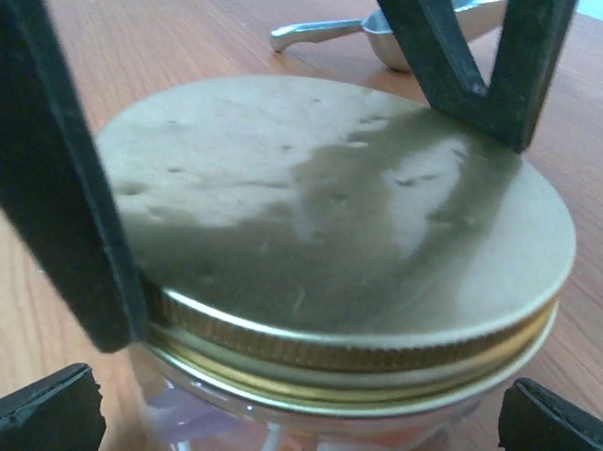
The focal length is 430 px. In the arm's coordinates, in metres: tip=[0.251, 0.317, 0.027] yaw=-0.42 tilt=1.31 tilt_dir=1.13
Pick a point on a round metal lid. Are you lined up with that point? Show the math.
Round metal lid: pixel (296, 208)
Spot straight below the gripper: (303, 397)
Offset right in the image ≈ -0.004 m
Offset up in the image ≈ 0.002 m
Image right, in the arm's axes = (cos(yaw), sin(yaw)) = (cos(-0.42), sin(-0.42)) = (0.913, -0.408)
Image up, in the arm's axes = (-sin(yaw), cos(yaw)) = (0.408, 0.913)
Move = offset right × image right + offset up × image up = -0.004 × (0.913, -0.408) + 0.002 × (0.408, 0.913) = (-0.003, 0.003) m
Goal = tip + move = (0.251, 0.317) + (-0.003, 0.003) = (0.248, 0.320) m
Length of the move = √((-0.003)² + 0.003²) = 0.004 m
Lined up (within 0.02 m)? 0.004 < 0.02, so yes
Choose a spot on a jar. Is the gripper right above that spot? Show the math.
Jar: pixel (354, 263)
Spot straight below the gripper: (303, 397)
Offset right in the image ≈ 0.003 m
Offset up in the image ≈ -0.010 m (measured parallel to the ground, though from here the point appears above the landing spot)
Image right, in the arm's axes = (cos(yaw), sin(yaw)) = (cos(-0.42), sin(-0.42)) = (0.913, -0.408)
Image up, in the arm's axes = (-sin(yaw), cos(yaw)) = (0.408, 0.913)
Move = offset right × image right + offset up × image up = 0.003 × (0.913, -0.408) + (-0.010) × (0.408, 0.913) = (-0.001, -0.010) m
Goal = tip + move = (0.251, 0.317) + (-0.001, -0.010) = (0.250, 0.307) m
Length of the move = √((-0.001)² + (-0.010)²) = 0.010 m
Lined up (within 0.02 m)? 0.010 < 0.02, so yes
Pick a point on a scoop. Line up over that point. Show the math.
Scoop: pixel (480, 4)
Spot straight below the gripper: (303, 397)
Offset right in the image ≈ 0.101 m
Offset up in the image ≈ 0.236 m
Image right, in the arm's axes = (cos(yaw), sin(yaw)) = (cos(-0.42), sin(-0.42)) = (0.913, -0.408)
Image up, in the arm's axes = (-sin(yaw), cos(yaw)) = (0.408, 0.913)
Move = offset right × image right + offset up × image up = 0.101 × (0.913, -0.408) + 0.236 × (0.408, 0.913) = (0.189, 0.174) m
Goal = tip + move = (0.251, 0.317) + (0.189, 0.174) = (0.440, 0.491) m
Length of the move = √(0.189² + 0.174²) = 0.257 m
Lined up before moving (within 0.02 m)? 0.257 ≥ 0.02, so no
